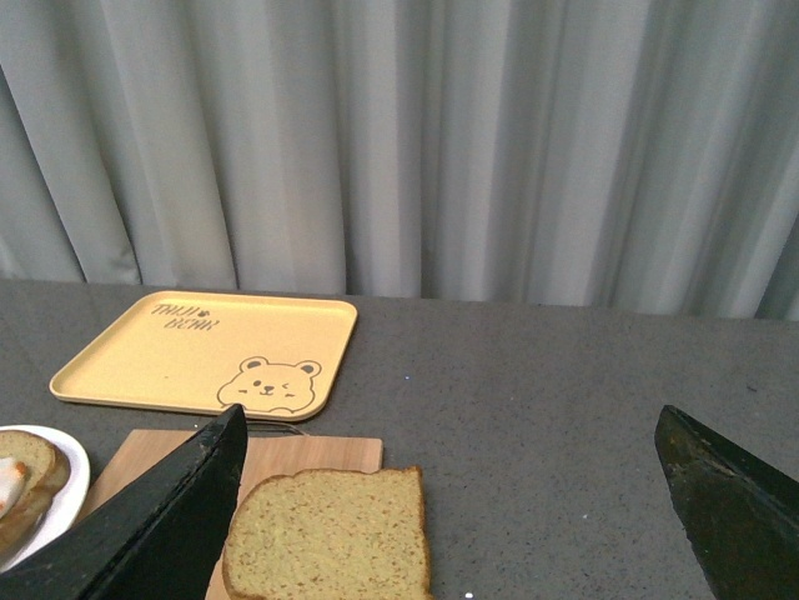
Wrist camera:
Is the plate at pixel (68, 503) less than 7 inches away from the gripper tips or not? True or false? False
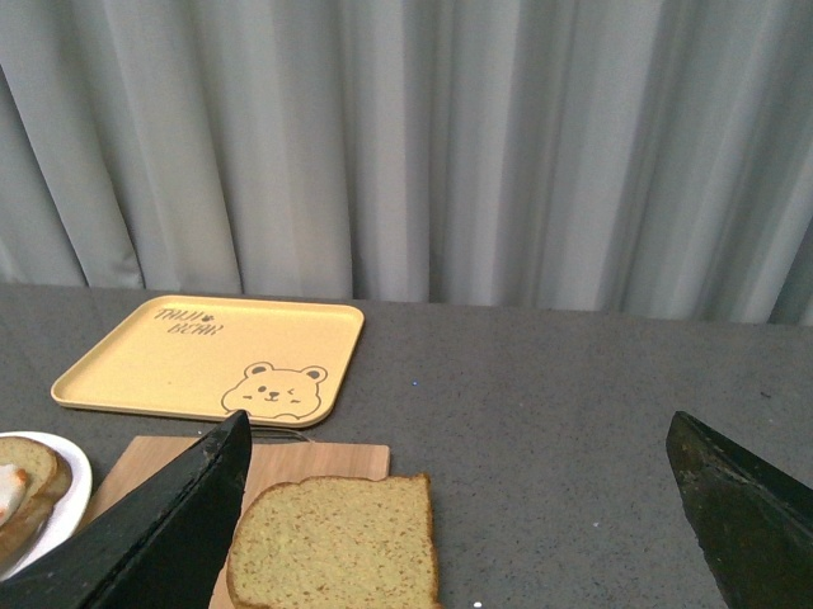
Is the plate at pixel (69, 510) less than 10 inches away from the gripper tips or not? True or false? False
